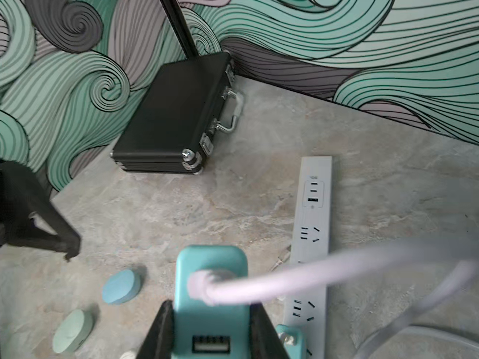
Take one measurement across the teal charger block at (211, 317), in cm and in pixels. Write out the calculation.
True size ≈ 2.4 cm
Edges: (174, 317), (249, 317)
Size in pixels = 249 - 174 = 75 px
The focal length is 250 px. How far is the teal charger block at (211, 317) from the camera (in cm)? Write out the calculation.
Distance = focal length * true size / size in pixels = 250 * 2.4 / 75 = 8.0 cm
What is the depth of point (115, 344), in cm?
36.3
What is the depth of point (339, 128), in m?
0.424
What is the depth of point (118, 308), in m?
0.393
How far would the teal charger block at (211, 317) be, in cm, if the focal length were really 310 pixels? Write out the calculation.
Distance = focal length * true size / size in pixels = 310 * 2.4 / 75 = 9.9 cm
